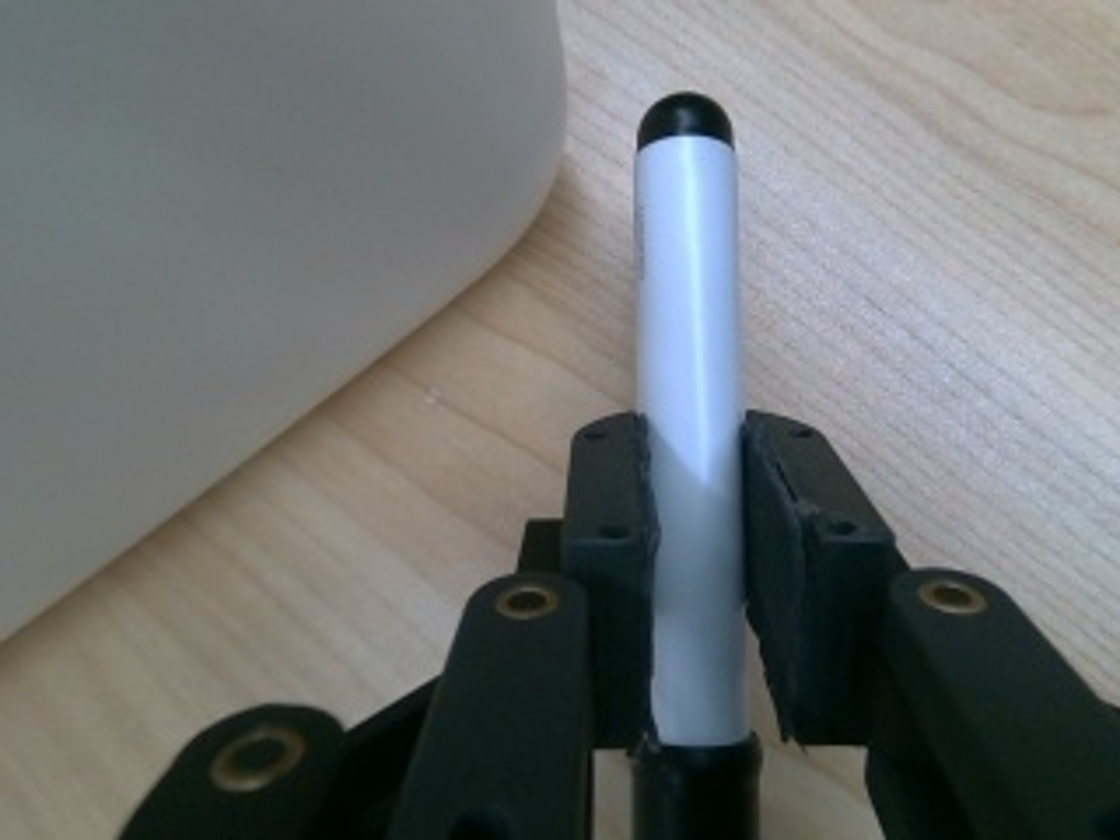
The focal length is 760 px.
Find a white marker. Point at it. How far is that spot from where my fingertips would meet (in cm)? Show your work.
Where the fingertips would meet: at (684, 478), depth ≈ 11.2 cm
White marker: at (691, 400), depth ≈ 9.7 cm
Forward = object depth - fingertip depth = 9.7 - 11.2 = -1.5 cm
Right of the fingertips ≈ 0.0 cm
Down from the fingertips ≈ -1.1 cm
Total distance = sqrt(forward^2 + right^2 + down^2) = sqrt((-1.5)^2 + 0.0^2 + (-1.1)^2) = 1.9 cm
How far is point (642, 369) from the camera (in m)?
0.103
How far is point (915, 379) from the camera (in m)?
0.129
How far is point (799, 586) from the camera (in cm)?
7.6
